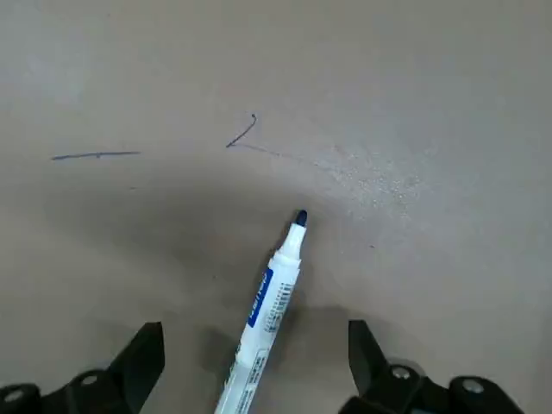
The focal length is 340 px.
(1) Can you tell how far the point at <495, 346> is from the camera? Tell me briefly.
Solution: The camera is 15.7 cm from the point at <495, 346>.
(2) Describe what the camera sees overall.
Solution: A white marker with a dark blue tip and a printed label lies on a plain, greyish surface. A few thin blue pen strokes and some faint smudges are on the surface, and two black gripper fingers reach in from the bottom corners.
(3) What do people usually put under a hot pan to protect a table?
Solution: A trivet
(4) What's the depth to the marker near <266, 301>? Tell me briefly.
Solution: The camera is 15.4 cm from the marker near <266, 301>.
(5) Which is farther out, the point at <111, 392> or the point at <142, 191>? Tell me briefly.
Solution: The point at <142, 191> is more distant.
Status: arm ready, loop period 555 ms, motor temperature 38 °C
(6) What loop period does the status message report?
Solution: 555 ms
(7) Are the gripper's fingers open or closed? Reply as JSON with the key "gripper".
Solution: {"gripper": "open"}
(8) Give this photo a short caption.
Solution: Marker between two gripper fingers
